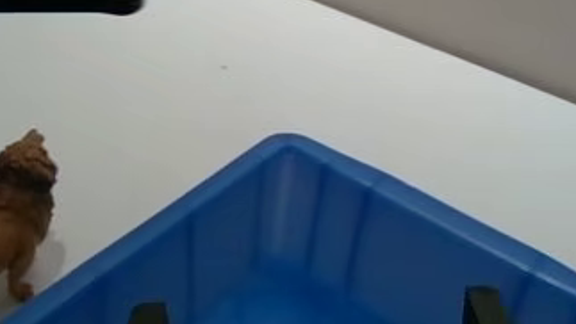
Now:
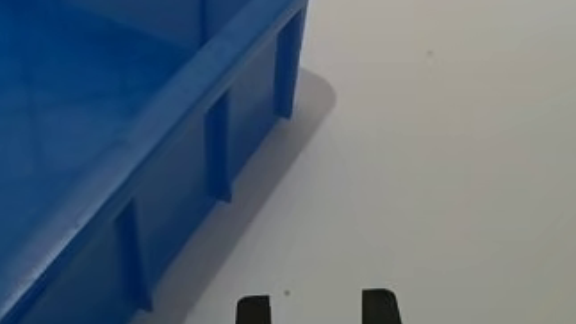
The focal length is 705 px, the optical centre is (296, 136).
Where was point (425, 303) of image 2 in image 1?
out of view
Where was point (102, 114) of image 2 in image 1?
out of view
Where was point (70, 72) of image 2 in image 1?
out of view
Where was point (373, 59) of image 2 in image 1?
out of view
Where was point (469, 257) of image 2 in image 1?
out of view
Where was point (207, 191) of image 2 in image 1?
out of view
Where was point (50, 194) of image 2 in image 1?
out of view
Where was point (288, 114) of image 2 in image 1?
out of view
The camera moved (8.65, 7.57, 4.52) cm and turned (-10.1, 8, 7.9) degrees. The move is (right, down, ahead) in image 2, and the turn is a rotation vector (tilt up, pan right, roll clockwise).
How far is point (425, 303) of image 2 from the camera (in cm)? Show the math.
In image 1: out of view, so can't triangulate
Depth ≈ 22.0 cm
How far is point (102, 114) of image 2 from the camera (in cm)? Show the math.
In image 1: out of view, so can't triangulate
Depth ≈ 26.0 cm
